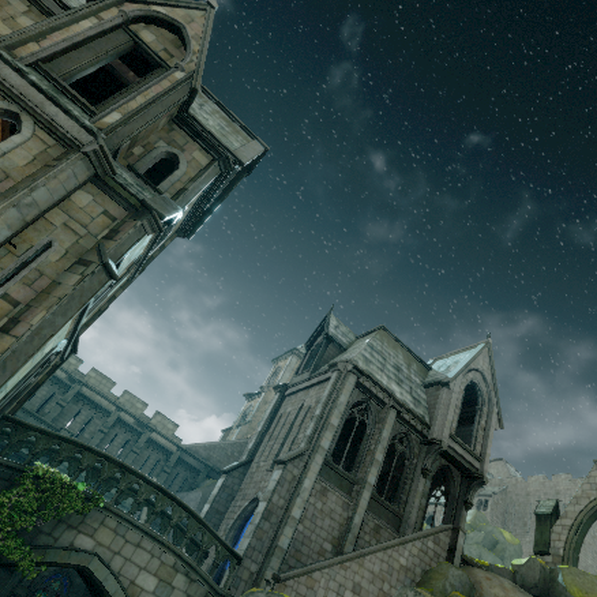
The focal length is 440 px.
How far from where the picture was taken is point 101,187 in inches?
533

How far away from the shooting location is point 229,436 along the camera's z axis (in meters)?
46.6

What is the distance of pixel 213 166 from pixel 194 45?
14.7 ft

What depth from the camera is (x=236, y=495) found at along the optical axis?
2483 cm

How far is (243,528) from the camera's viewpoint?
902 inches

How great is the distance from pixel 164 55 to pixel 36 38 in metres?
4.54

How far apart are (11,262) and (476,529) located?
48.6 m

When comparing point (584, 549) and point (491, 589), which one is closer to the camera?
point (491, 589)

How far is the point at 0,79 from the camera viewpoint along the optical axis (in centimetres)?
1247

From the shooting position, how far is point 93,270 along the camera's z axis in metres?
11.8

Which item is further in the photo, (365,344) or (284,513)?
(365,344)

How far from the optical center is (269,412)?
1110 inches

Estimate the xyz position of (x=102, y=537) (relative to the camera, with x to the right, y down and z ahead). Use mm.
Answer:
(-5751, 7119, 13023)

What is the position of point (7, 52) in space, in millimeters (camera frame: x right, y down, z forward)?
(-8113, -6861, 12956)

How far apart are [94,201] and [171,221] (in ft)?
10.0

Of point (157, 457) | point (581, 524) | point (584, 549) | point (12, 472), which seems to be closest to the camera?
point (12, 472)

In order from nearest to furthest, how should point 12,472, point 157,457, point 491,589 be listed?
point 12,472 → point 491,589 → point 157,457

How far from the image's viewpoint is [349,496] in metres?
21.5

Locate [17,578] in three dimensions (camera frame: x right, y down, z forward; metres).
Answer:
(-15.51, 15.58, 24.55)

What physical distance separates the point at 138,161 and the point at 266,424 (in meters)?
17.6

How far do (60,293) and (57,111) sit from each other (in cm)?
547

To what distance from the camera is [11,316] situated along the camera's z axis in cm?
1105

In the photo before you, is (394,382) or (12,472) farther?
(394,382)
